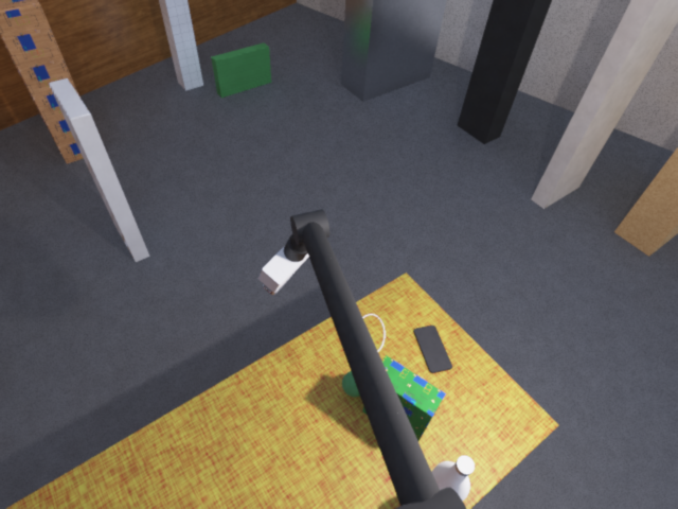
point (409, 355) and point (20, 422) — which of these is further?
point (20, 422)

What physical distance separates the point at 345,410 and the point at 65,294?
1628 millimetres

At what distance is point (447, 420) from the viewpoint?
1163 millimetres

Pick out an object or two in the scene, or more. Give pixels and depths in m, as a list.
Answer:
- phone (432, 349): 1.283 m

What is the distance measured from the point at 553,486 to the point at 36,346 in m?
2.158

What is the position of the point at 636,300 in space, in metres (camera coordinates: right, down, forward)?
(1.478, 0.229, 2.272)

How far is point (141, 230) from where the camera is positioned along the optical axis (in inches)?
94.75

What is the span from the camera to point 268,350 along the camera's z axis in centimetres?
199.6

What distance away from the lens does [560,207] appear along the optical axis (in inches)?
105.78

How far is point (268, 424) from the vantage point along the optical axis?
1134mm

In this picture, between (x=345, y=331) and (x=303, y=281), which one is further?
(x=303, y=281)

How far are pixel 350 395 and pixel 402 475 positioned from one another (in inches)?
28.38

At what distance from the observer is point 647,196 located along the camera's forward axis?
233.5 cm

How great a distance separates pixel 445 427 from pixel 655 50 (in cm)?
206.3

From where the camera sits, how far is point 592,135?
7.709 ft

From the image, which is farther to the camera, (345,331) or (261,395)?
(261,395)

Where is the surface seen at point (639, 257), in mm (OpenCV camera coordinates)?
(1618, 14, 2462)

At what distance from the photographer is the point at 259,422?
1.136m
